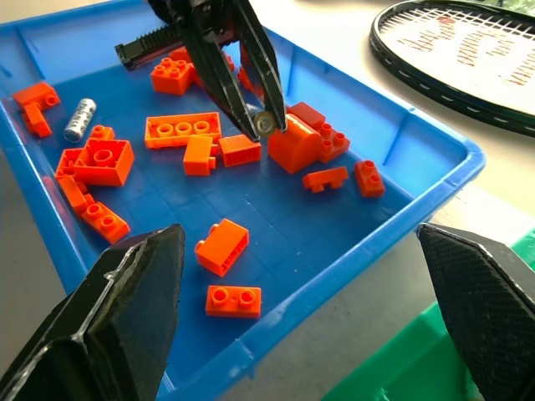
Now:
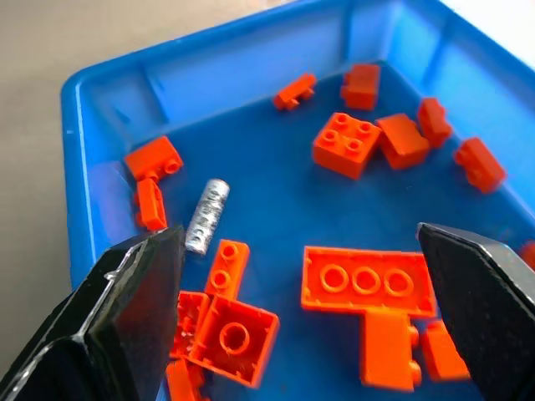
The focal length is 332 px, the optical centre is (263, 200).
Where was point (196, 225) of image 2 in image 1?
[73, 120]
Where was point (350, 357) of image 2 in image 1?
[181, 165]
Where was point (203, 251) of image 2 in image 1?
[80, 131]
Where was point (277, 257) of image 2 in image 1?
[133, 133]
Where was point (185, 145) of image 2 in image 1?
[60, 92]
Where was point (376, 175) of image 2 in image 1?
[192, 91]
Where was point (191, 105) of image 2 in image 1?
[61, 66]
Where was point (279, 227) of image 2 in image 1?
[132, 120]
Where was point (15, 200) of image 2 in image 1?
out of view
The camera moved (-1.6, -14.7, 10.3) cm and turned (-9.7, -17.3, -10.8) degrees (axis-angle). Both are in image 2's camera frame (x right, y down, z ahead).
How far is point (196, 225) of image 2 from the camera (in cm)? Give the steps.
Same point in image 1: (73, 120)
Lens distortion: small
With the camera's turn undone = (73, 120) rotated by (9.7, 17.3, 10.8) degrees = (204, 46)
Shift in y = 46 - 225 = -179 px
Pixels from centre = 46 - 200 = -154 px
Depth = (focal length * move down - pixels from centre * move ahead) / shift = (332 * (-14.7) - (-154) * 10.3) / (-179) = (-4880.4 - (-1586.2)) / (-179) = -3294.2 / (-179) = 18.4 cm
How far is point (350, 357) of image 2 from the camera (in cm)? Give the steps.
Same point in image 1: (181, 165)
Lens distortion: small
With the camera's turn undone = (181, 165) rotated by (9.7, 17.3, 10.8) degrees = (295, 102)
Shift in y = 102 - 357 = -255 px
Pixels from centre = 102 - 200 = -98 px
Depth = (focal length * move down - pixels from centre * move ahead) / shift = (332 * (-14.7) - (-98) * 10.3) / (-255) = (-4880.4 - (-1009.4)) / (-255) = -3871 / (-255) = 15.2 cm
